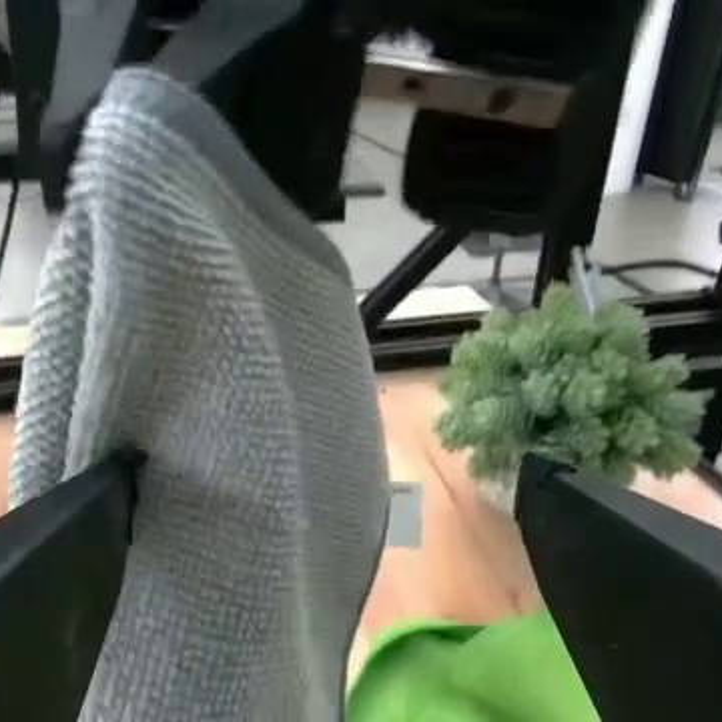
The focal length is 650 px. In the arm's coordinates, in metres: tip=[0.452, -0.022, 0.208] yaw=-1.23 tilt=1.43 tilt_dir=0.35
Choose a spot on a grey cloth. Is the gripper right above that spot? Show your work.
Grey cloth: pixel (199, 362)
Where the gripper would land: (330, 502)
Gap right in the picture ≈ -0.021 m
Gap up in the picture ≈ -0.002 m
Picture right, in the arm's axes = (cos(yaw), sin(yaw)) = (cos(-1.23), sin(-1.23)) = (0.334, -0.942)
Picture up, in the arm's axes = (-sin(yaw), cos(yaw)) = (0.942, 0.334)
Move = gap right × picture right + gap up × picture up = -0.021 × (0.334, -0.942) + (-0.002) × (0.942, 0.334) = (-0.009, 0.019) m
Target = tip + move = (0.452, -0.022) + (-0.009, 0.019) = (0.443, -0.003) m
Length of the move = √((-0.009)² + 0.019²) = 0.021 m
Lined up (within 0.02 m)? 0.021 ≥ 0.02, so no
